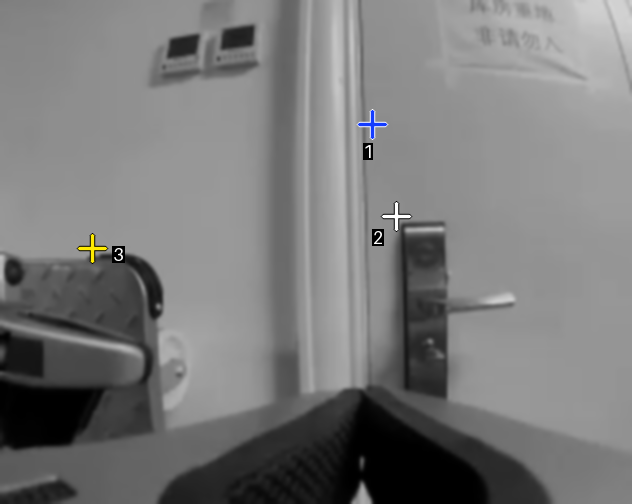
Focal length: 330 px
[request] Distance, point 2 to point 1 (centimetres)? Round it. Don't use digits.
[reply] Sixteen centimetres.
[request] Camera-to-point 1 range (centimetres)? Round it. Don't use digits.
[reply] Fifty-two centimetres.
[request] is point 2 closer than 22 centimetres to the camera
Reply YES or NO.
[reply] NO.
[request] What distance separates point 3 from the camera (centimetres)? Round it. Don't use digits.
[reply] Fifty-eight centimetres.
